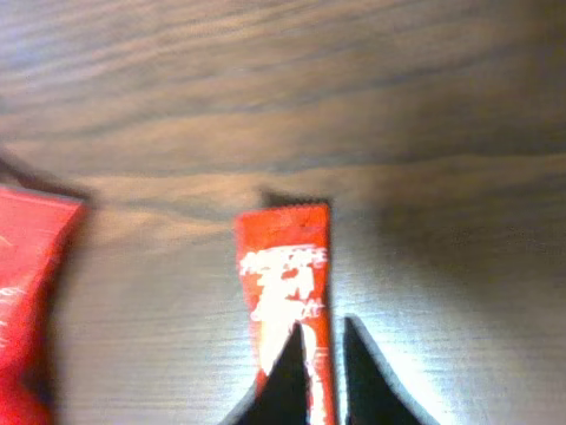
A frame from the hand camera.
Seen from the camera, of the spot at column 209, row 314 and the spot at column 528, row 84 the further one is the spot at column 209, row 314.
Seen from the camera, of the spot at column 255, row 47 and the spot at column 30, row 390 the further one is the spot at column 30, row 390.
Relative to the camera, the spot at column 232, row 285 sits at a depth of 15.9 cm.
